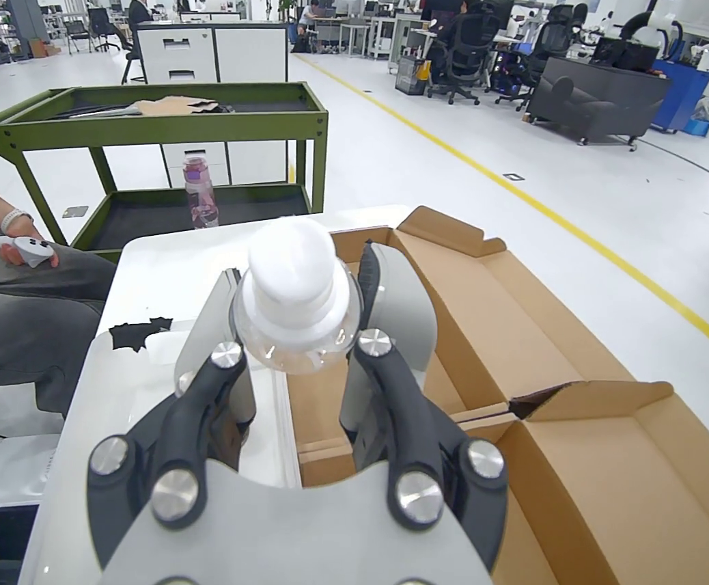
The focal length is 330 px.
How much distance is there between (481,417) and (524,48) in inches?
212.42

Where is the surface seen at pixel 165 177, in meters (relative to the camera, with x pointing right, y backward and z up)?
(-1.323, -2.077, 0.800)

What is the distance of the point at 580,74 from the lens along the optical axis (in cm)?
292.4

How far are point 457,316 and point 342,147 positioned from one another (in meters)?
2.501

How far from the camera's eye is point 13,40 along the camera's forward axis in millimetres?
3681

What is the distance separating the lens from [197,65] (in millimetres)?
1350

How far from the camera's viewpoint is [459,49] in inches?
137.00

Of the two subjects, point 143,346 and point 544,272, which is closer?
point 143,346

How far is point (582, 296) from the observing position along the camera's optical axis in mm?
1519

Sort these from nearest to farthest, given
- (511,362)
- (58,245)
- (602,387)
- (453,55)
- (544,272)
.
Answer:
(602,387), (511,362), (58,245), (544,272), (453,55)

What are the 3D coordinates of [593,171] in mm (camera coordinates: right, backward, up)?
(1892, -2666, 959)

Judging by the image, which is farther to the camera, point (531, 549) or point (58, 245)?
point (58, 245)

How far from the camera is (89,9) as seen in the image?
406.3 cm

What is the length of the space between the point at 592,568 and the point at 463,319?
0.248 metres

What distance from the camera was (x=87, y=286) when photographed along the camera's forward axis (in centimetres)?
62.3

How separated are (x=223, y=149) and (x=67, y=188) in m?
1.133

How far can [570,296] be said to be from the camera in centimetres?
151.1

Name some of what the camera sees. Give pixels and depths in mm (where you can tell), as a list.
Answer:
- green cart [158,127]: 578 mm
- clear collar [301,357]
- bottle [199,193]: 846 mm
